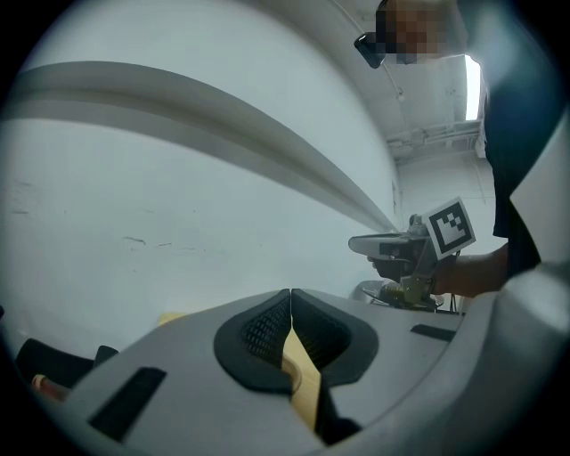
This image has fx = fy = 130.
Please tell me the depth of the point at (319, 122) as seen from the camera.
[A] 4 inches
[B] 7 inches
[C] 23 inches
[D] 12 inches
[C]
Tell me the distance from the camera to the point at (216, 280).
[A] 11 inches
[B] 18 inches
[C] 28 inches
[D] 7 inches
[B]
For the point at (350, 150) and the point at (372, 186), whose distance to the camera is larger?
[A] the point at (372, 186)
[B] the point at (350, 150)
[A]
depth from camera for the point at (352, 231)
[A] 183 inches
[B] 43 inches
[C] 89 inches
[B]
If I'm looking through this camera, how far away is the point at (367, 300)?
[A] 60 inches
[B] 19 inches
[C] 28 inches
[D] 41 inches
[A]
